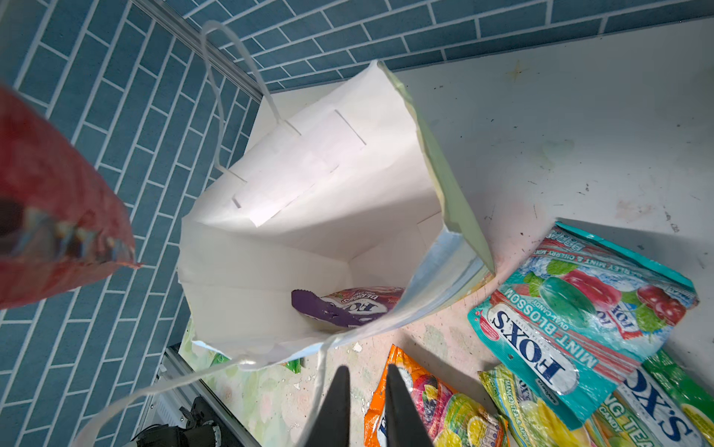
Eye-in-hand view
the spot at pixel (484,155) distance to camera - 37.2 cm
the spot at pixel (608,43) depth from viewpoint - 32.5 cm
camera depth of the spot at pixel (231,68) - 67.8 cm
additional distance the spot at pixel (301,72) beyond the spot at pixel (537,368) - 37.4 cm
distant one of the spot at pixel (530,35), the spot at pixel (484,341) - the spot at pixel (530,35)
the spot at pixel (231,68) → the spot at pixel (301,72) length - 21.2 cm
